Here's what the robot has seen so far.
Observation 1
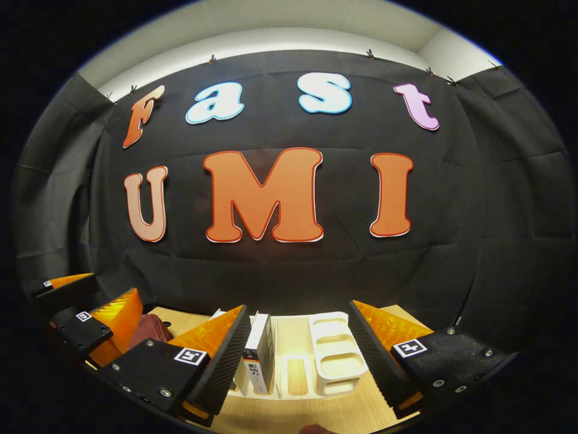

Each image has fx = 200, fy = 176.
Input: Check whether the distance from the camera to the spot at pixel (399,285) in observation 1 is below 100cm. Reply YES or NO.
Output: YES
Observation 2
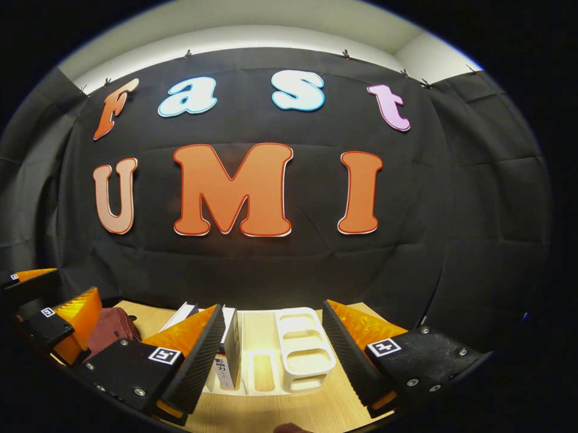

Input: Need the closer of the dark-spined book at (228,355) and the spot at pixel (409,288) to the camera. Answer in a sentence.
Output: Of the dark-spined book at (228,355) and the spot at pixel (409,288), nearest the camera position is the dark-spined book at (228,355).
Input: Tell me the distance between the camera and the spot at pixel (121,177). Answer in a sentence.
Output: The spot at pixel (121,177) has a depth from the camera of 46.2cm.
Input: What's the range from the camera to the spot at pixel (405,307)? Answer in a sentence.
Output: The z-distance from the camera to the spot at pixel (405,307) is 70.0cm.
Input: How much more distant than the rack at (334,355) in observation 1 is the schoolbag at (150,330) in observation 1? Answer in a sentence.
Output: Relative to the camera, the schoolbag at (150,330) in observation 1 is deeper than the rack at (334,355) in observation 1 by 8.0cm.
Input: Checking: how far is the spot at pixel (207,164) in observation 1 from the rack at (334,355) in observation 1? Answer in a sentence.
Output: The real-world distance between the spot at pixel (207,164) in observation 1 and the rack at (334,355) in observation 1 is approximately 65.5cm.
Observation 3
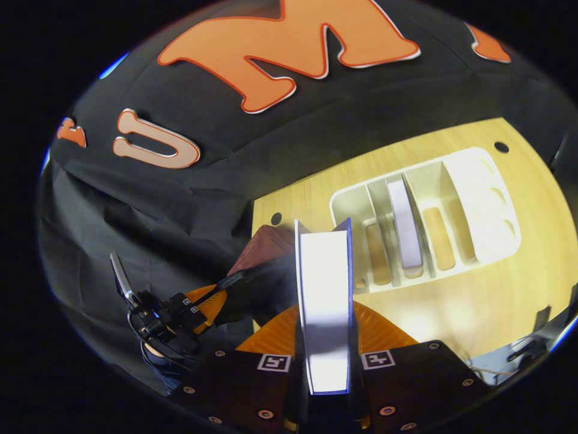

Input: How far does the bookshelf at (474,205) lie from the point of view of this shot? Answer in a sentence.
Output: Relative to the camera, the bookshelf at (474,205) sits at a depth of 21.8cm.
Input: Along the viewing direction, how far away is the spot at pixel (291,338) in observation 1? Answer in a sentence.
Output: Seen from the camera, the spot at pixel (291,338) in observation 1 lies at a depth of 42.0cm.
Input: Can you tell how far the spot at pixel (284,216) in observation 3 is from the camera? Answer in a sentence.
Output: The estimated depth of the spot at pixel (284,216) in observation 3 from the camera is 72.5cm.
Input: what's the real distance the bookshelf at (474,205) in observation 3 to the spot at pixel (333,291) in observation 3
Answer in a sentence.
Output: The vector from the bookshelf at (474,205) in observation 3 to the spot at pixel (333,291) in observation 3 has a length of 32.4cm.
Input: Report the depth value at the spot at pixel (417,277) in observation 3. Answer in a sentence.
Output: The spot at pixel (417,277) in observation 3 has a depth from the camera of 37.0cm.
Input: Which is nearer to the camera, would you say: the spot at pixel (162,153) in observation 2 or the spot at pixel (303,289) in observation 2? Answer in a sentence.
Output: Between the spot at pixel (303,289) in observation 2 and the spot at pixel (162,153) in observation 2, the nearer to the camera turns out to be the spot at pixel (162,153) in observation 2.
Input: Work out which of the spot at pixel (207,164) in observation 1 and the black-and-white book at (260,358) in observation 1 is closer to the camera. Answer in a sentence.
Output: Between the spot at pixel (207,164) in observation 1 and the black-and-white book at (260,358) in observation 1, the one that comes first in depth is the black-and-white book at (260,358) in observation 1.
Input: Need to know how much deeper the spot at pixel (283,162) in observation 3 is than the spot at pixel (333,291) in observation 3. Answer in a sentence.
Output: The camera's distance to the spot at pixel (283,162) in observation 3 is greater than its distance to the spot at pixel (333,291) in observation 3 by 47.6cm.
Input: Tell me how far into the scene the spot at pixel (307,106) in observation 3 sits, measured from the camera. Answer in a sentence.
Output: From where the picture was taken, the spot at pixel (307,106) in observation 3 is about 33.4cm away.
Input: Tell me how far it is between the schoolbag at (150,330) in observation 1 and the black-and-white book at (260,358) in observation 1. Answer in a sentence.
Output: The schoolbag at (150,330) in observation 1 and the black-and-white book at (260,358) in observation 1 sit about 39.0cm from each other.
